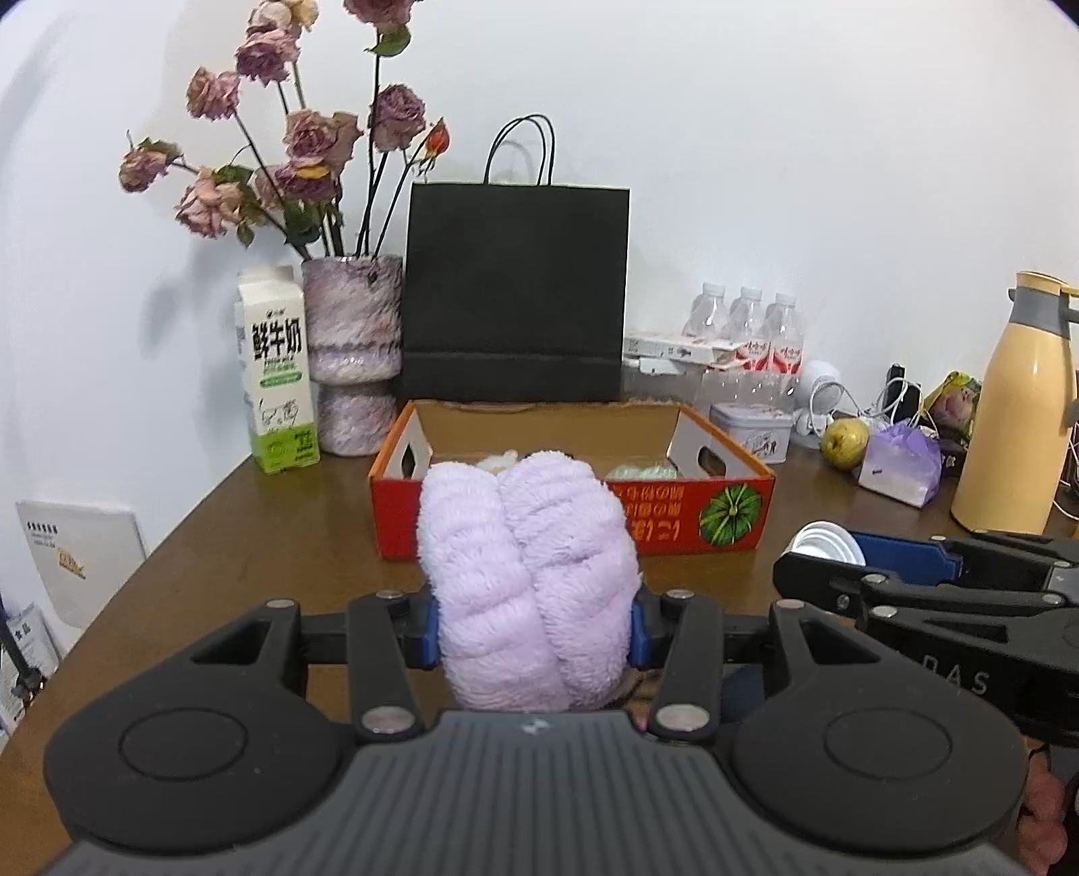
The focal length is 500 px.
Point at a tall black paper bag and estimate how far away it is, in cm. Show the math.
Position in the image: (514, 275)
Edges: (404, 291), (624, 296)
Apparent size = sqrt((624 - 404)^2 + (296 - 291)^2) = 220 px
True size ≈ 24.8 cm
Depth = focal length * true size / apparent size = 500 * 24.8 / 220 = 56.4 cm
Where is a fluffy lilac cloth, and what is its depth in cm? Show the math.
Position in the image: (526, 552)
Edges: (435, 594), (638, 571)
Apparent size = sqrt((638 - 435)^2 + (594 - 571)^2) = 204 px
True size ≈ 4.9 cm
Depth = focal length * true size / apparent size = 500 * 4.9 / 204 = 12.0 cm
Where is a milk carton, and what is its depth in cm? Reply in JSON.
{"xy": [271, 329], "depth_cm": 48.2}
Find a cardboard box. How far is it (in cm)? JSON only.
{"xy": [702, 512], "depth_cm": 38.8}
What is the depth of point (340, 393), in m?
0.560
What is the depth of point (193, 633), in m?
0.267
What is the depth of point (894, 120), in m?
0.576
